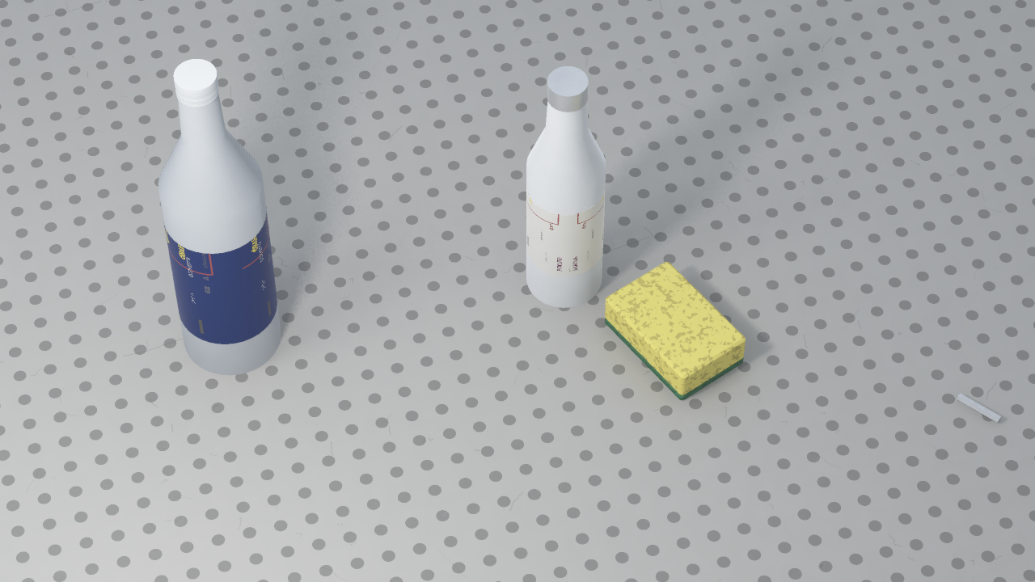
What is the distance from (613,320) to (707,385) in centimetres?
9.0

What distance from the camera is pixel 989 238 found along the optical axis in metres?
2.152

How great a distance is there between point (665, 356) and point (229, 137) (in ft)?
1.246

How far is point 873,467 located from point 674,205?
11.55 inches

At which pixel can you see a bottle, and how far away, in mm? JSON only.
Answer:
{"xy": [565, 198], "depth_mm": 2004}

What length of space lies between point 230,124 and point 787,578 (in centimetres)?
62.2

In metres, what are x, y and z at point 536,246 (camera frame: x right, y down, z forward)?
(0.015, -0.035, 2.065)

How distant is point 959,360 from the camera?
81.77 inches

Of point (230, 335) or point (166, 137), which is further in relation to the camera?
point (166, 137)

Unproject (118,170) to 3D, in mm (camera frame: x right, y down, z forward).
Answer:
(-328, -99, 2198)

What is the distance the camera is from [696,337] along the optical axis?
2052 mm

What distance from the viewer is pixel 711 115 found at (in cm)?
223.4

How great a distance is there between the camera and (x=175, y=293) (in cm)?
203.5

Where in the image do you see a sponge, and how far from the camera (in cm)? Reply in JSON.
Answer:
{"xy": [674, 331], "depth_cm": 205.6}

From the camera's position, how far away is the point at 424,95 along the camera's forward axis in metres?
2.249

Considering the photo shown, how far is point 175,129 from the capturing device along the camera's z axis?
222.6 cm

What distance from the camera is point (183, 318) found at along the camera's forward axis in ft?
6.699

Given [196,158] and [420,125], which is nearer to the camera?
[196,158]

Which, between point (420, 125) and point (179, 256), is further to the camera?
point (420, 125)
